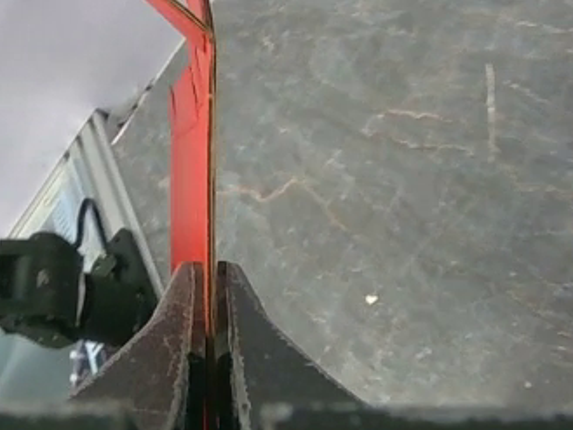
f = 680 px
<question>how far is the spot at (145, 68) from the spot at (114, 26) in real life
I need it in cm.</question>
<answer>~6 centimetres</answer>
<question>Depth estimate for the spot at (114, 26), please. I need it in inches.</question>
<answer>The spot at (114, 26) sits about 31 inches away.</answer>
